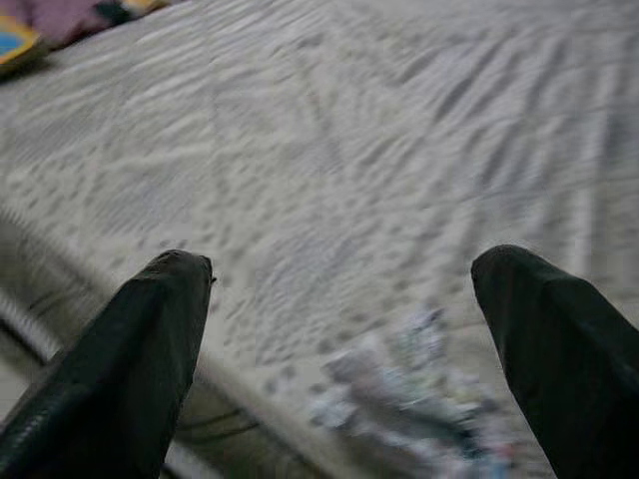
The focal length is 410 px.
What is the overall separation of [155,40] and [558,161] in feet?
1.680

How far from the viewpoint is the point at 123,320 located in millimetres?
63

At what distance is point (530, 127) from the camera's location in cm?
37.1

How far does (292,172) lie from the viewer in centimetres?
33.0

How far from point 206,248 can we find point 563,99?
377 millimetres

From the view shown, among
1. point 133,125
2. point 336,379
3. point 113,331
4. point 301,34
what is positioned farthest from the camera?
point 301,34

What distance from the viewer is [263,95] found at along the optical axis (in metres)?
0.426

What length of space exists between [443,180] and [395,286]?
0.115 m

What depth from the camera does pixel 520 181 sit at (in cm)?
31.5

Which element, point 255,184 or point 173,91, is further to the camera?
point 173,91

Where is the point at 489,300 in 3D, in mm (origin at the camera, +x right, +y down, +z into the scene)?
(41, 16, 98)

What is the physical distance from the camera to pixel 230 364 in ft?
0.712

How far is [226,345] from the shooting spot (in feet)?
0.735

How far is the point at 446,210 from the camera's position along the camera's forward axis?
0.963ft

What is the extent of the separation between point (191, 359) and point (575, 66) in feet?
1.755

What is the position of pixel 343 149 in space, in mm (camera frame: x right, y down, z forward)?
(21, -75, 351)

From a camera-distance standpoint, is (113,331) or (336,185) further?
(336,185)

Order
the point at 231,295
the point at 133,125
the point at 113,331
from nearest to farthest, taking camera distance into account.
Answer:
the point at 113,331
the point at 231,295
the point at 133,125

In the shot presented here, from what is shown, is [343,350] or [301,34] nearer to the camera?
[343,350]

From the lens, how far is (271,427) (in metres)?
0.196

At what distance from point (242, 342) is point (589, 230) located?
0.799 ft

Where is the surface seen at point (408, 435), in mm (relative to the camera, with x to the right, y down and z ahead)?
(41, 92, 185)

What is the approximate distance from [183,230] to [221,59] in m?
0.298
